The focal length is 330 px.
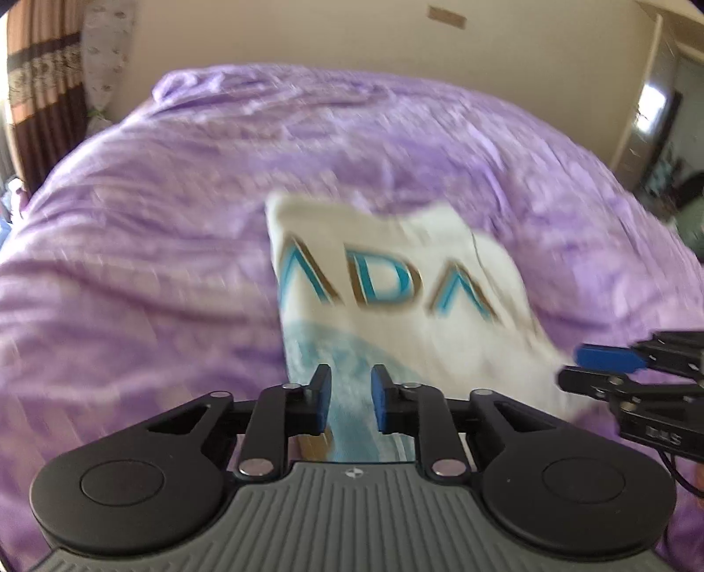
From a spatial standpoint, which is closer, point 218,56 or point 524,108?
point 218,56

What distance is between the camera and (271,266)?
11.61 inches

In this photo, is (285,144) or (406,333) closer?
(406,333)

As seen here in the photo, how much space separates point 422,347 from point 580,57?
266.1 cm

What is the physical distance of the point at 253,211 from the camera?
0.357 m

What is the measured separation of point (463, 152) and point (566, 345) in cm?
45.2

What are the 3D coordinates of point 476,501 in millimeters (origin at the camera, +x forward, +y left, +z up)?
(50, -23, -39)

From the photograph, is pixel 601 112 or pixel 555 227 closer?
pixel 555 227

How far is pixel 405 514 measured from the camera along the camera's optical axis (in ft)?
0.159

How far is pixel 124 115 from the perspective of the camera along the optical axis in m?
1.396

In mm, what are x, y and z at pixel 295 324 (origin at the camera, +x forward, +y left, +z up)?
(234, 42, -22)

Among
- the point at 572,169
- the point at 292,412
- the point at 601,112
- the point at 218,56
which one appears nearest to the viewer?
the point at 292,412

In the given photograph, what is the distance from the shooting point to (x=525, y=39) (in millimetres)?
1444

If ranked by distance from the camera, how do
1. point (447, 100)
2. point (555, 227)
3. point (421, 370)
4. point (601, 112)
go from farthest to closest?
point (601, 112)
point (447, 100)
point (555, 227)
point (421, 370)

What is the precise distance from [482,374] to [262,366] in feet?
0.542

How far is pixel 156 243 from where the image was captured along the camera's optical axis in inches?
10.88

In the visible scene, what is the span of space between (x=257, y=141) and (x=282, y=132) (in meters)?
0.056

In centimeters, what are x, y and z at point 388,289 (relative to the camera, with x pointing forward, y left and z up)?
(29.0, -3.1, 0.4)

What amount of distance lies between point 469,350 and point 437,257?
122mm

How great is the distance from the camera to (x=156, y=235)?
0.288 m

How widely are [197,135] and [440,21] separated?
1.828 metres

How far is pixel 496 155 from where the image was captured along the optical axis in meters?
0.614

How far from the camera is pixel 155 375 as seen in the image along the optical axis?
17.7 centimetres
